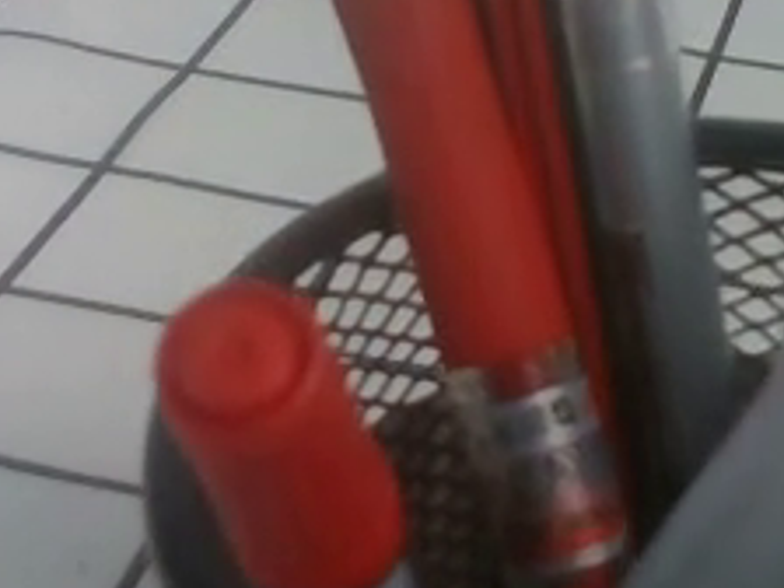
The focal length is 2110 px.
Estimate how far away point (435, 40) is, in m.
0.177
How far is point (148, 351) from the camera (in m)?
0.338
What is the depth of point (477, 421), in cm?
18.1
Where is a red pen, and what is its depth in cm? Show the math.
Location: (470, 211)
Opposite edges: (397, 204), (524, 165)
Size in pixels = sqrt((524 - 397)^2 + (204 - 165)^2) = 133 px
Actual size ≈ 1.1 cm
Distance from the camera = focal length * actual size / size in pixels = 2110 * 1.1 / 133 = 17.5 cm
